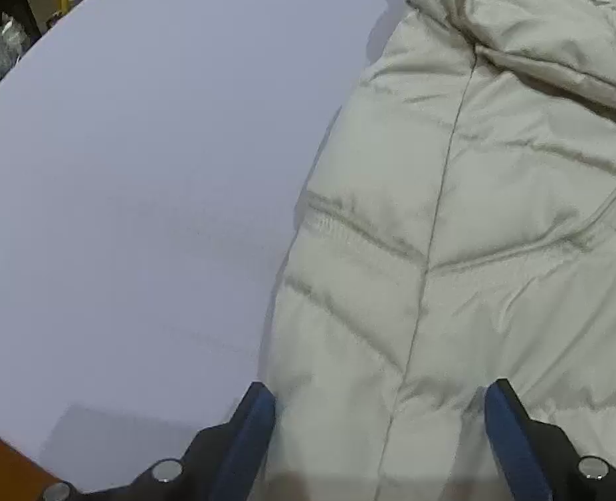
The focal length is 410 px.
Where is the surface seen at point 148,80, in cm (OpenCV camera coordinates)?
(-10.5, -10.8, 23.2)

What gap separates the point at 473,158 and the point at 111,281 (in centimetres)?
16.2

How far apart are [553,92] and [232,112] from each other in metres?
0.168

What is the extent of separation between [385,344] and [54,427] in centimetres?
14.7

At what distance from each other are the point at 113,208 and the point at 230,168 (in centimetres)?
6.2

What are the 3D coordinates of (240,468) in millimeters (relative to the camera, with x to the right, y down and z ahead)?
(-18, 50, 85)

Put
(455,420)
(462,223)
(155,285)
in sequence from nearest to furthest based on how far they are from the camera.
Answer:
(455,420)
(462,223)
(155,285)

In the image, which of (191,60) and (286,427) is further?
(191,60)

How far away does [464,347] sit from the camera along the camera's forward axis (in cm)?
11.8

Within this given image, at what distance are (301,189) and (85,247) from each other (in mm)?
108

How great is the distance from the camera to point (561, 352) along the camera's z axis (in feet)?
0.361

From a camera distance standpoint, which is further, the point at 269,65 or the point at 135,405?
the point at 269,65

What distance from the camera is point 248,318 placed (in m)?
0.156

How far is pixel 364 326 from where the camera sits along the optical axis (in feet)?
0.415

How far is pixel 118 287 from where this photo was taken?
16.7 centimetres

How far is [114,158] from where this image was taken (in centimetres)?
20.2

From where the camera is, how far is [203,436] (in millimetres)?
88

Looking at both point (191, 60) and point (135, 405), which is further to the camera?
point (191, 60)

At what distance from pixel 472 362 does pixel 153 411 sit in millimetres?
118

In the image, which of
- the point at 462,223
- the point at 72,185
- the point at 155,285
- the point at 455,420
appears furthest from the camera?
the point at 72,185

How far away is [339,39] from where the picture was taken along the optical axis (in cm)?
23.9

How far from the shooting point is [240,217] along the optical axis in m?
0.177

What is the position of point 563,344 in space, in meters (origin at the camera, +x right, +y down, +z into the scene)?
(0.082, 0.030, 0.111)
